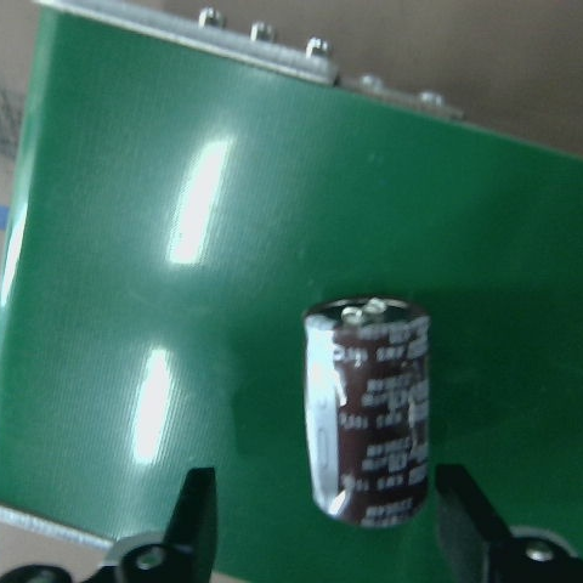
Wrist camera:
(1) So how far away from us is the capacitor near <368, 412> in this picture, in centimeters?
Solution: approx. 12.4 centimeters
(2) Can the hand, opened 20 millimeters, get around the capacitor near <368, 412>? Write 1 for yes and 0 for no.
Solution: 0
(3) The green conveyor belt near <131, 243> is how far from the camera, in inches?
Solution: approx. 6.1 inches
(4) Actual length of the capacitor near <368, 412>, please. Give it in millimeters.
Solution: approx. 55 millimeters
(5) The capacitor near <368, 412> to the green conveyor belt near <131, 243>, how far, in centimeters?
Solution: approx. 7.8 centimeters
